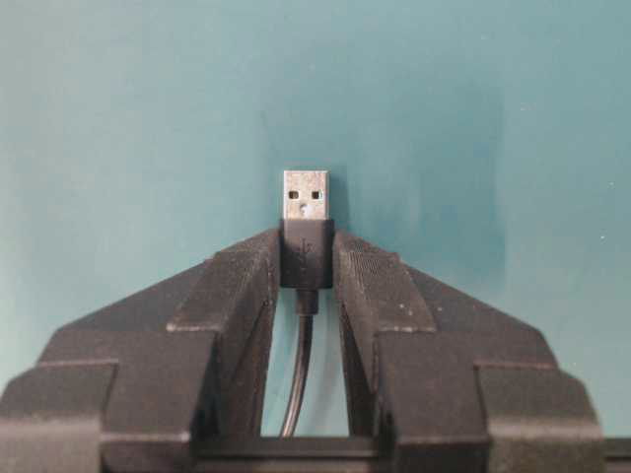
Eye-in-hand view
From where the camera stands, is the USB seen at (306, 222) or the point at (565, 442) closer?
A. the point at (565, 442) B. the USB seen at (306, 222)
A. the point at (565, 442)

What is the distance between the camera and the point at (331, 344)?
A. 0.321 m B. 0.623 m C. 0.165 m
C. 0.165 m

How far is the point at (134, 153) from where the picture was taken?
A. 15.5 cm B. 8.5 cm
A. 15.5 cm

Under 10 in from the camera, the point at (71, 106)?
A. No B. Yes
B. Yes

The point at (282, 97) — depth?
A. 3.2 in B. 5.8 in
B. 5.8 in

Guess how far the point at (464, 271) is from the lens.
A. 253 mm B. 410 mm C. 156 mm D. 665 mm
C. 156 mm

